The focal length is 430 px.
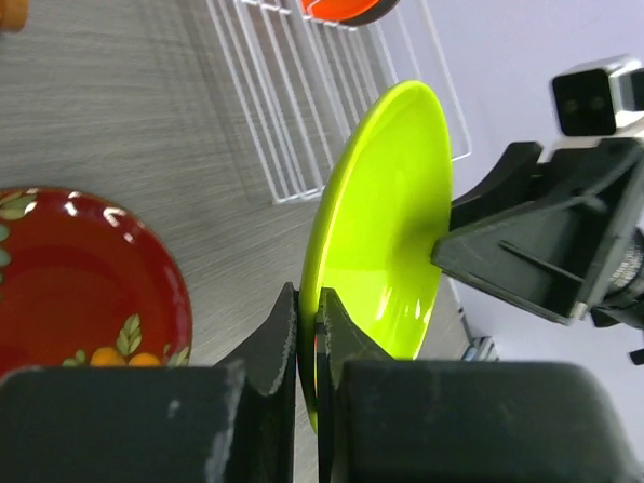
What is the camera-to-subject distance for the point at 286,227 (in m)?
0.413

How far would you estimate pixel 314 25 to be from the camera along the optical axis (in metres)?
0.539

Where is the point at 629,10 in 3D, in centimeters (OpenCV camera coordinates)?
(41.1, -30.9, 56.4)

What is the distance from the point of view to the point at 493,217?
21.4cm

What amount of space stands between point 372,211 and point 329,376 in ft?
0.436

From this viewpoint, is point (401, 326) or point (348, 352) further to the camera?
point (401, 326)

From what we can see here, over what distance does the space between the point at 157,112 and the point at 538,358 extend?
74.0 centimetres

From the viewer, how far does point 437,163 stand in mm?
209

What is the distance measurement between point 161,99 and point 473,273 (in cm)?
26.6

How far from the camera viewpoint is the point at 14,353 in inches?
8.49

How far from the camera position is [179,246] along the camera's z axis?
0.314 metres

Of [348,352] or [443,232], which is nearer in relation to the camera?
[348,352]

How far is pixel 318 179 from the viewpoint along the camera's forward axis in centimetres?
46.8

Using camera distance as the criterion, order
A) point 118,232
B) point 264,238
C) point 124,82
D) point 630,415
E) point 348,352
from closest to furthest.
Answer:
point 348,352 < point 118,232 < point 124,82 < point 264,238 < point 630,415

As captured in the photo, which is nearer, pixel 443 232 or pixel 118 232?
pixel 443 232

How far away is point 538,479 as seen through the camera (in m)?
0.030

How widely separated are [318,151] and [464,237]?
0.305 metres

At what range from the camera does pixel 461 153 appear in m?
0.729

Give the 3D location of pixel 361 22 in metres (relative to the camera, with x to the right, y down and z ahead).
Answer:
(0.047, -0.264, 0.508)

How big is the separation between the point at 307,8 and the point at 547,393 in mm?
539

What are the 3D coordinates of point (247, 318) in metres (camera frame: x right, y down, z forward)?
(-0.061, 0.063, 0.350)

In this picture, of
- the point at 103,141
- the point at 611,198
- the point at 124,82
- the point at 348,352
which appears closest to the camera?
the point at 348,352

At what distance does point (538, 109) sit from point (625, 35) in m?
0.135
